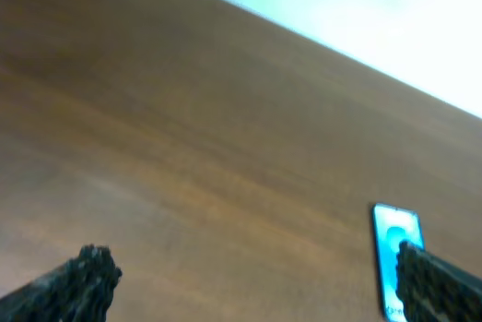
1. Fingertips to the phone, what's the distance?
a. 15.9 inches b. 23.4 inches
a
